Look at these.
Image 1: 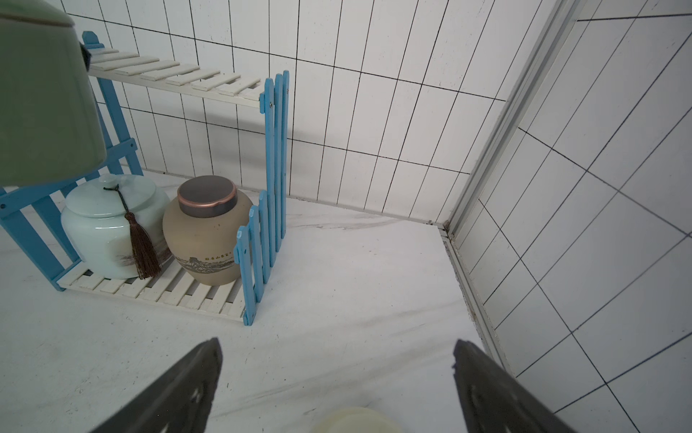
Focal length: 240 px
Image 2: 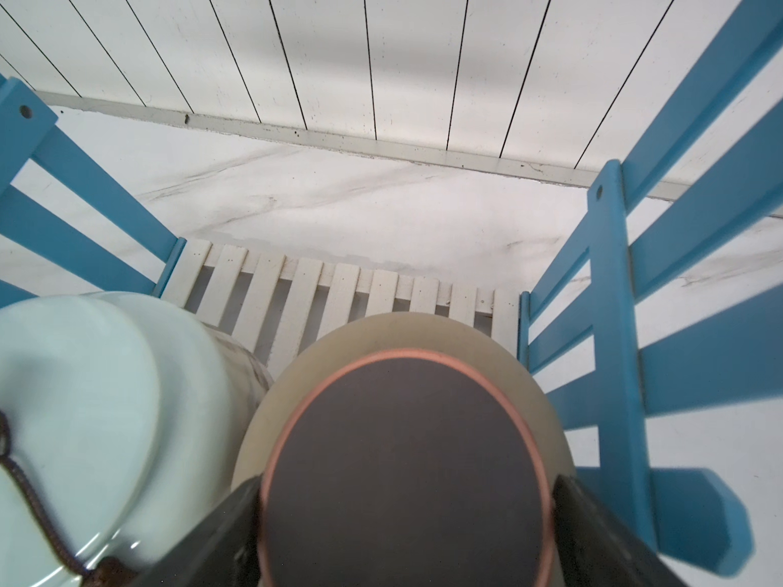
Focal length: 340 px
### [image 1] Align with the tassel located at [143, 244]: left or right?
From what I can see, left.

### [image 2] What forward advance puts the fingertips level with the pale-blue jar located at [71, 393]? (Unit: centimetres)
It's 2.8 cm.

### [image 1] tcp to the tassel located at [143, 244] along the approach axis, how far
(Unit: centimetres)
It's 21.8 cm.

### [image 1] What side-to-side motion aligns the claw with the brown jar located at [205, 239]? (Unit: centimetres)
Looks like 17.0 cm to the left.

